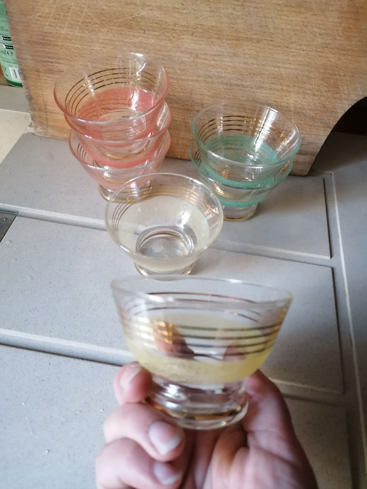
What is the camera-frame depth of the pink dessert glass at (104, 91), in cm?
29.5
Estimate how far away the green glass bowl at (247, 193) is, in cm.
32.8
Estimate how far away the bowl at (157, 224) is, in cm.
28.5
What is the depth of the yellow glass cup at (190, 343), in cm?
17.6
